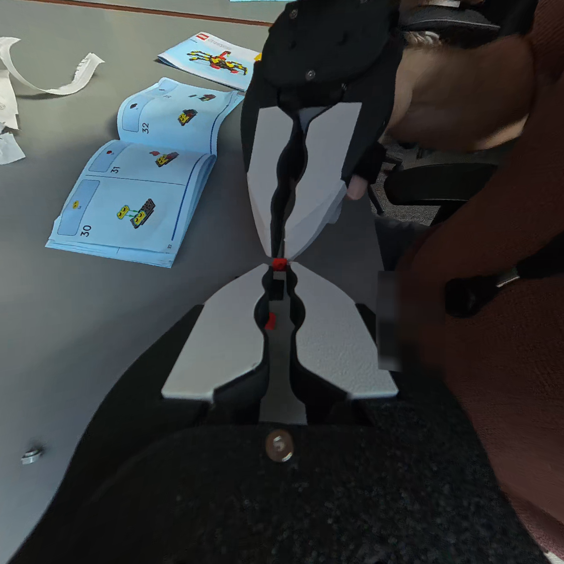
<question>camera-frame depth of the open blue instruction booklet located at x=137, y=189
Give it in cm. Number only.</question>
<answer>20.3</answer>
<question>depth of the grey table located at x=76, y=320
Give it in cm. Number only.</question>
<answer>16.7</answer>
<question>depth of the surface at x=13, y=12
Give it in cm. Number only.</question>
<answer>35.2</answer>
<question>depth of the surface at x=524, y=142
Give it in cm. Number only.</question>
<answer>19.1</answer>
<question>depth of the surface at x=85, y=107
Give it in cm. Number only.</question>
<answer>27.0</answer>
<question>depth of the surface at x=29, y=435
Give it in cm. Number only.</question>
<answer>13.6</answer>
